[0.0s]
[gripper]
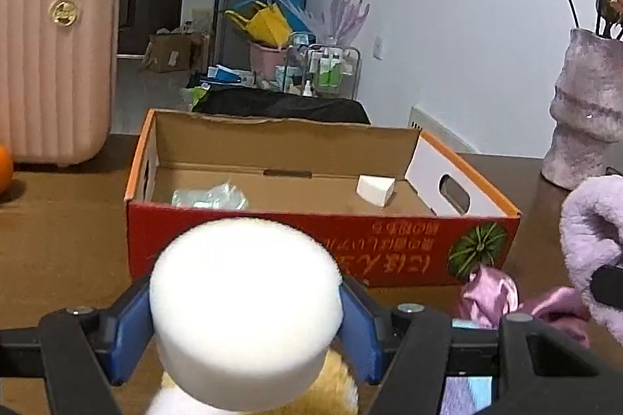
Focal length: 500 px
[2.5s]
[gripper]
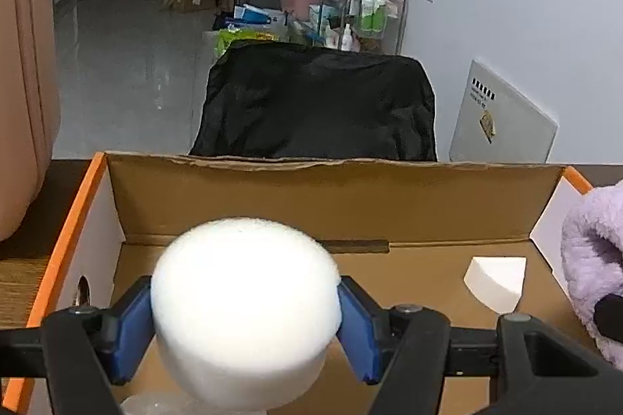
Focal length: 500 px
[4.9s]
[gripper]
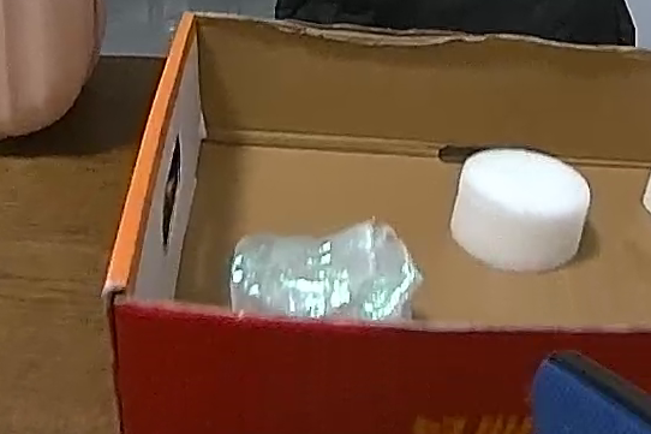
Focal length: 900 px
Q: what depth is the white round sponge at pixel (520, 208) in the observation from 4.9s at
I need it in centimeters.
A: 36.7
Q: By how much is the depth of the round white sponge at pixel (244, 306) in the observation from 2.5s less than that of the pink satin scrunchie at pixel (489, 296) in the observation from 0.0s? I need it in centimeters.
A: 19.2
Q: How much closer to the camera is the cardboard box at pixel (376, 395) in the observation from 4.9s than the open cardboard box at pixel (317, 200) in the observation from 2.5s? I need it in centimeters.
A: 6.8
